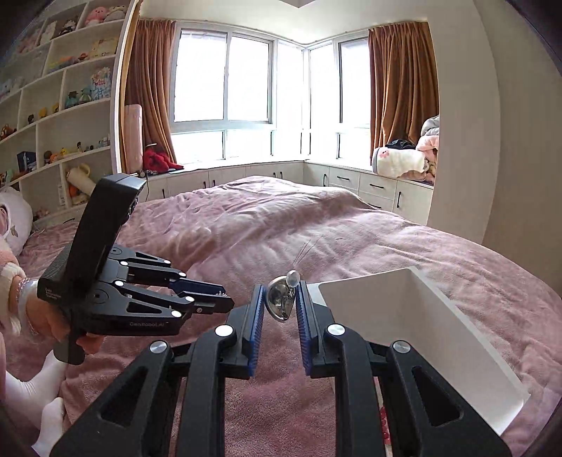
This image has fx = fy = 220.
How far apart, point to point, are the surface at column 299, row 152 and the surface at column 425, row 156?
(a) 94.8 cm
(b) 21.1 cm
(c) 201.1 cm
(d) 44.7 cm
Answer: c
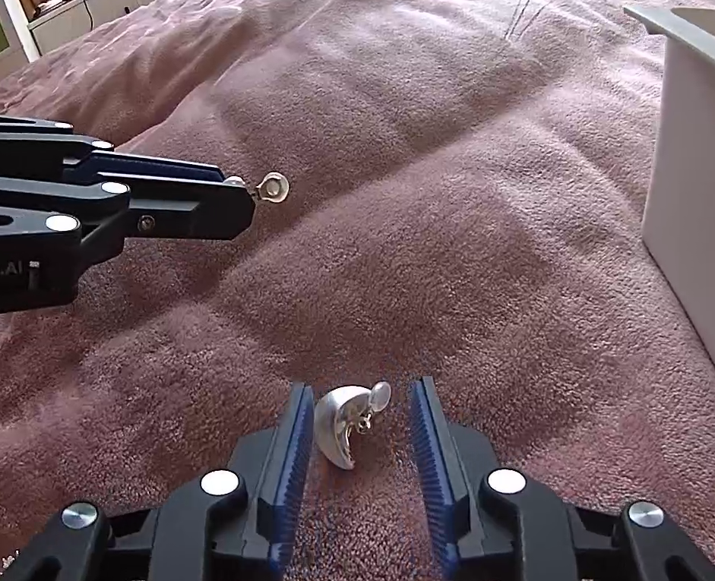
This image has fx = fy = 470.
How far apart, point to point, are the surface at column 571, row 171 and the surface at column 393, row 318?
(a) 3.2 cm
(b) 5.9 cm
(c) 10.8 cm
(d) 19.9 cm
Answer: c
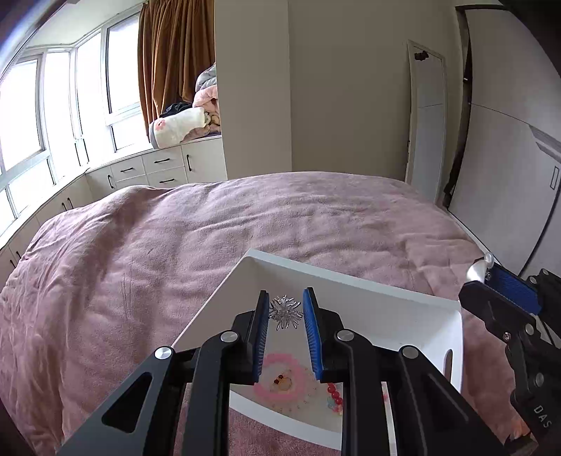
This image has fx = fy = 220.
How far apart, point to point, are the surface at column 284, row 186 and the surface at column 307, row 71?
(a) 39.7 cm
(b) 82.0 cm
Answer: b
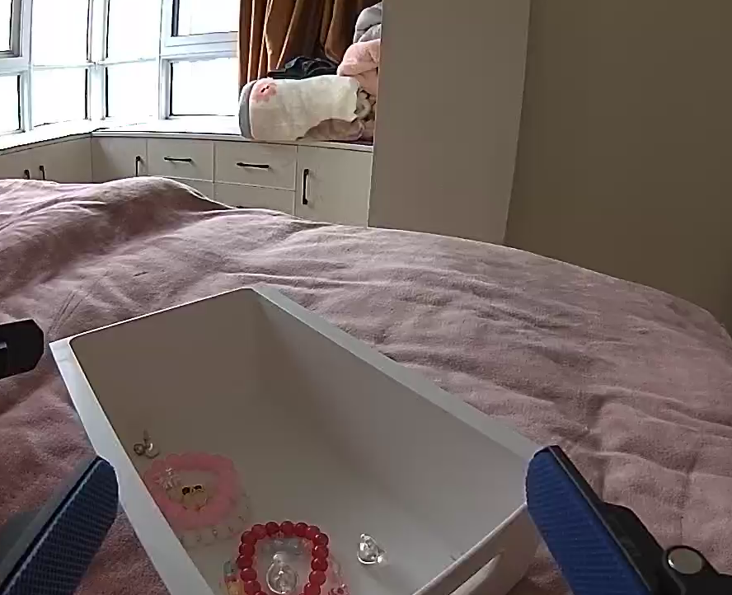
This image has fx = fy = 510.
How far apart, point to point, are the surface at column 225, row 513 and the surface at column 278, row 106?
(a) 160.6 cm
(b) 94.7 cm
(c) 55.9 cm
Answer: a
